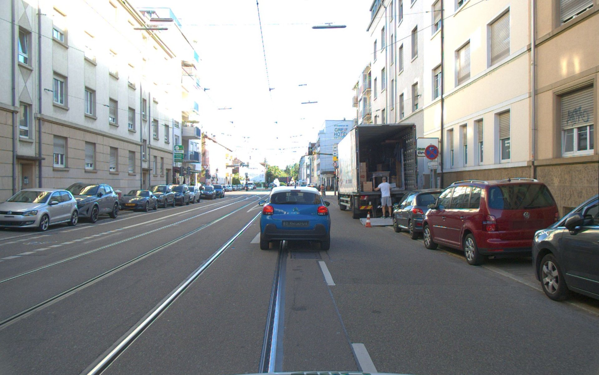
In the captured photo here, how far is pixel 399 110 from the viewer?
114 ft

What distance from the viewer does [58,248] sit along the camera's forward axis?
12.5m

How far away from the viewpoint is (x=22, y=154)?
23.4m

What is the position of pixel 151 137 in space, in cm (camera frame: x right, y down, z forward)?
(-1377, -400, 4529)

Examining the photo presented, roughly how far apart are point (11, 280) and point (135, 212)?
829 inches

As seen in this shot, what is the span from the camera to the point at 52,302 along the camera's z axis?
671 centimetres

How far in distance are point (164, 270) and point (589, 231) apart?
6701 mm

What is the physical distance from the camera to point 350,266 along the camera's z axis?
949cm

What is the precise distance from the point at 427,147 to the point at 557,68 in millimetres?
6784

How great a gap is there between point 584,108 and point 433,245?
5379 millimetres

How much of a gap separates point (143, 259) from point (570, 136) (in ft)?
38.5

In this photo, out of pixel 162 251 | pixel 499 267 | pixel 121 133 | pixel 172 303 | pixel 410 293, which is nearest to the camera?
pixel 172 303

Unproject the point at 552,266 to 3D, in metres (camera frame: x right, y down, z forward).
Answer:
(3.57, 1.12, 7.25)

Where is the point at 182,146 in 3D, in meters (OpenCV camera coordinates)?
(-13.07, -3.90, 54.14)

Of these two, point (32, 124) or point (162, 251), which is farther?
point (32, 124)

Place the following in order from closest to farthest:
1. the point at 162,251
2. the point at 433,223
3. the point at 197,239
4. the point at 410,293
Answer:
the point at 410,293 < the point at 162,251 < the point at 433,223 < the point at 197,239

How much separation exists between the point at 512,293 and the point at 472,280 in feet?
3.35

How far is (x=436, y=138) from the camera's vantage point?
82.6 feet

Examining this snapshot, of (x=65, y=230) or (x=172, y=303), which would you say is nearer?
(x=172, y=303)

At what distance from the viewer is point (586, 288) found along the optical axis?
646 centimetres

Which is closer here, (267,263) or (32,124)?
(267,263)

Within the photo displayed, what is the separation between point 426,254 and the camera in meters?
11.5

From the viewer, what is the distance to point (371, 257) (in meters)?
10.8
